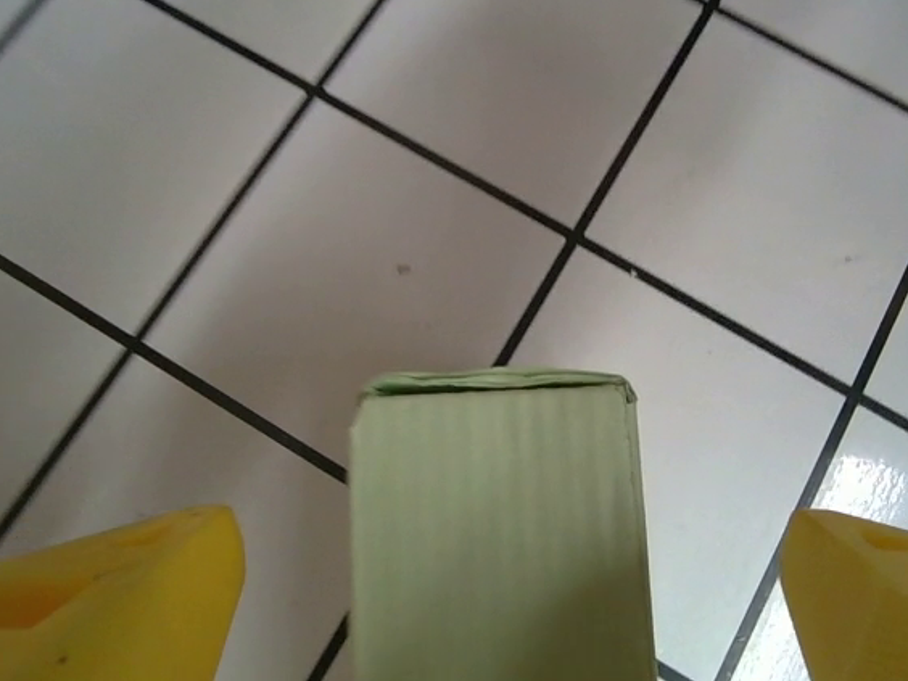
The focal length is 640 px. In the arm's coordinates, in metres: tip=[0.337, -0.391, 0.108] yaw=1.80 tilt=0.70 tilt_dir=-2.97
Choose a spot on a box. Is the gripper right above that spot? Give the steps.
Box: pixel (499, 557)
Spot straight below the gripper: (512, 539)
Gap right in the image ≈ -0.002 m
Gap up in the image ≈ -0.001 m
Image right, in the arm's axes = (cos(yaw), sin(yaw)) = (cos(1.80), sin(1.80)) = (-0.227, 0.974)
Image up, in the arm's axes = (-sin(yaw), cos(yaw)) = (-0.974, -0.227)
Move = gap right × image right + gap up × image up = -0.002 × (-0.227, 0.974) + (-0.001) × (-0.974, -0.227) = (0.001, -0.002) m
Target = tip + move = (0.337, -0.391) + (0.001, -0.002) = (0.338, -0.393) m
Distance to move = √(0.001² + (-0.002)²) = 0.002 m
Lined up (within 0.02 m)? 0.002 < 0.02, so yes
